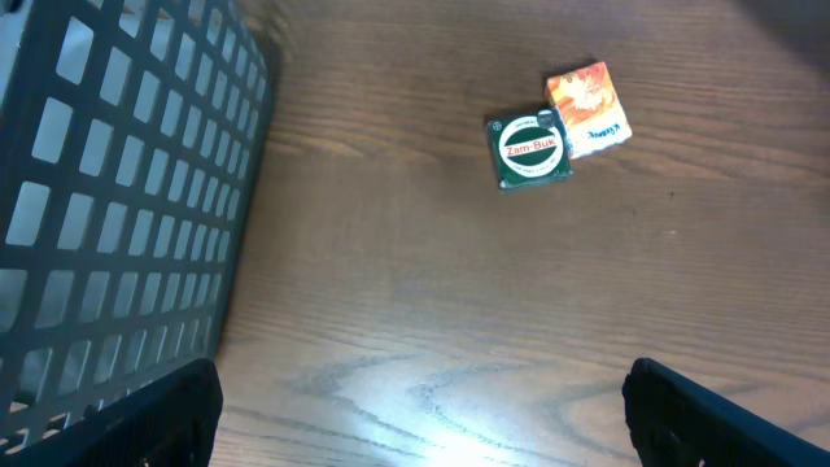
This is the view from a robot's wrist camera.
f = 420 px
Question: From this photo, how wide is the green tin at (x=525, y=136)? [meters] Number only.
Answer: 0.067

Question: From this photo, how wide is the orange box at (x=580, y=90)? [meters] Number only.
Answer: 0.049

Question: How far does the orange box at (x=580, y=90) sit from the green tin at (x=525, y=136)? [meters] Number only.
Answer: 0.064

Question: please estimate depth for the green tin at (x=525, y=136)
[meters] Number only.
Answer: 0.375

